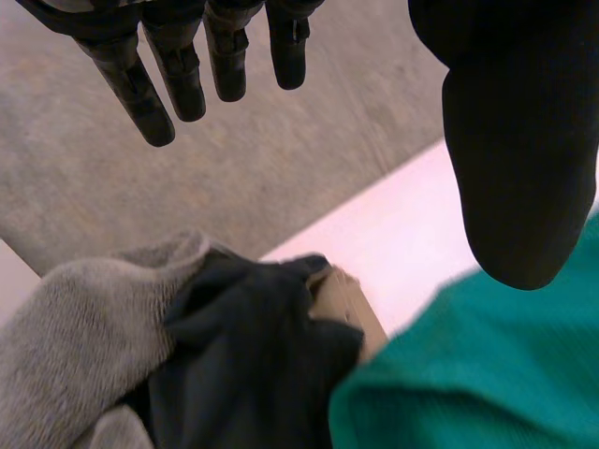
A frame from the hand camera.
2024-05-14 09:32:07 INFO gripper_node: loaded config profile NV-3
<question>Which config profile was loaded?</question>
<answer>Profile NV-3</answer>
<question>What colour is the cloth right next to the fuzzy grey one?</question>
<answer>Black</answer>
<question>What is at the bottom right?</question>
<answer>It is a piece of teal green cloth.</answer>
<question>distance from camera to the grey cloth at (79, 337) (m)?</question>
<answer>I'd estimate 0.231 m.</answer>
<question>Estimate the true distance between the surface at (452, 200) and the grey cloth at (79, 337). Report lengths in m.</question>
<answer>I get 0.448 m.</answer>
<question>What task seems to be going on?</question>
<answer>The robot hand seems to be reaching for pieces of cloth, perhaps to sort or fold them.</answer>
<question>Compare the surface at (469, 398) with the surface at (160, 213): which one is closer to the camera?</question>
<answer>It's the surface at (469, 398).</answer>
<question>depth of the surface at (422, 98) relative to the surface at (452, 200), how much more
Report lengths in m.</question>
<answer>0.160 m farther.</answer>
